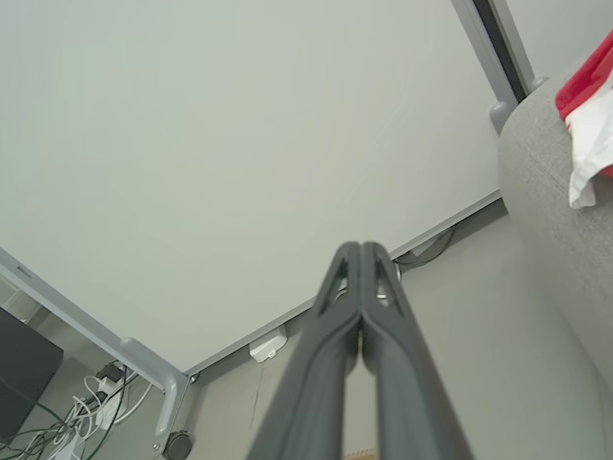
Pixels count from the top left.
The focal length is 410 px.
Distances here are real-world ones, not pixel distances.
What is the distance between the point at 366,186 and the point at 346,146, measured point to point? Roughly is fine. Approximately 0.09 metres.
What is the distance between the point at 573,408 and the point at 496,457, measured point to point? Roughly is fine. Approximately 0.12 metres.
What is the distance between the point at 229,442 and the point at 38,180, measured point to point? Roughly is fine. Approximately 0.63 metres.
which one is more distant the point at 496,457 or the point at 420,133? the point at 420,133
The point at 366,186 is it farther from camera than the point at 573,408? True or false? true
